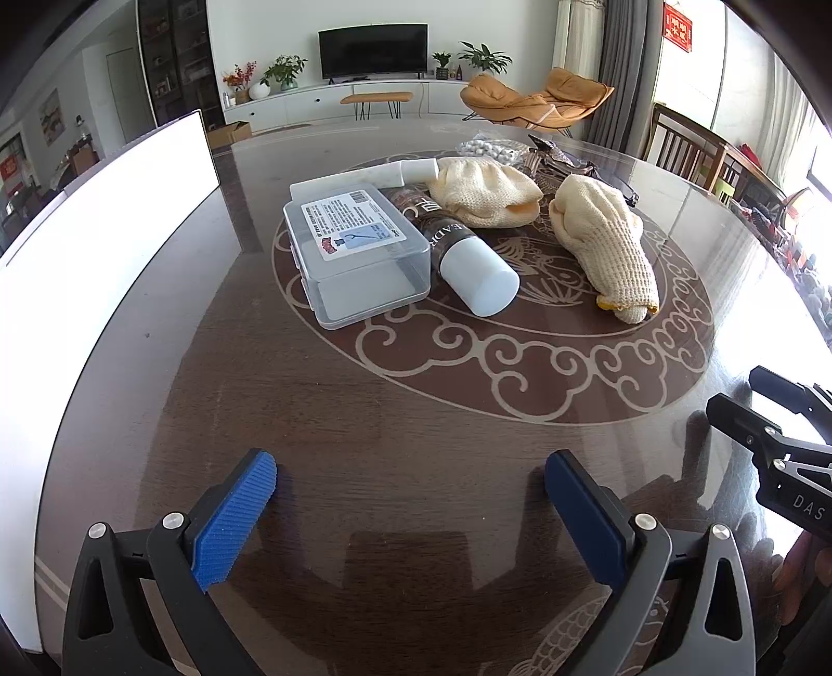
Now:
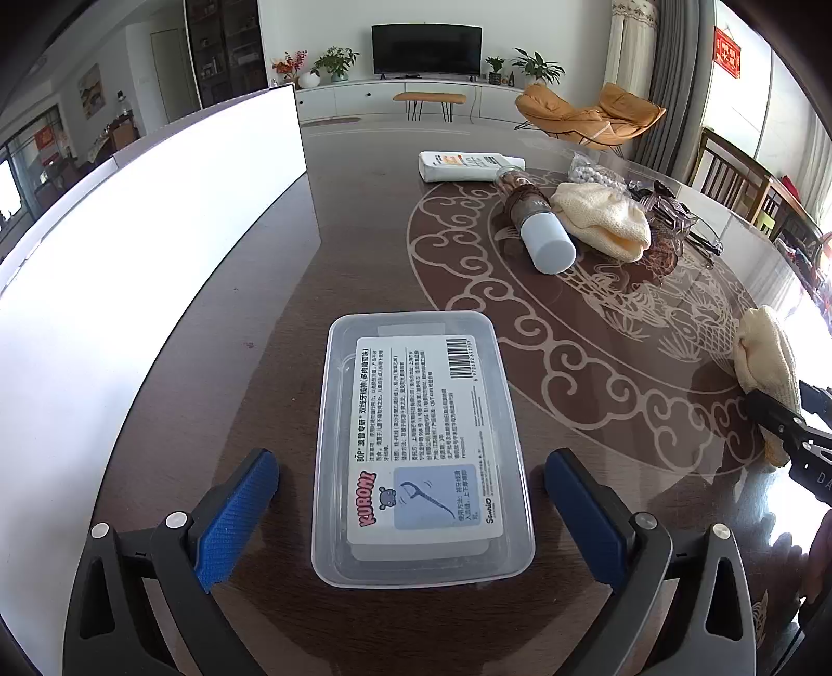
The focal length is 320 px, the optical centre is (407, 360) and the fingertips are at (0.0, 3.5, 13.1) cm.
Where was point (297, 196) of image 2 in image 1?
[210, 211]
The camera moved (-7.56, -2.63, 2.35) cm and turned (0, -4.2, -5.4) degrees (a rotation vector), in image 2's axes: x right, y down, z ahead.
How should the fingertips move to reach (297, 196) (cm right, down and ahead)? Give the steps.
In image 1: (210, 211)
Lens distortion: too large to triangulate
Depth by eye ≈ 23.8 cm
Right of the camera ≈ -9.6 cm
Down from the camera ≈ -14.1 cm
From the fingertips = (right, down, depth) - fingertips = (-9.6, -14.1, 23.8) - (0.0, 3.5, 13.1) = (-9.6, -17.6, 10.7) cm
Would the fingertips close on that exact spot? no
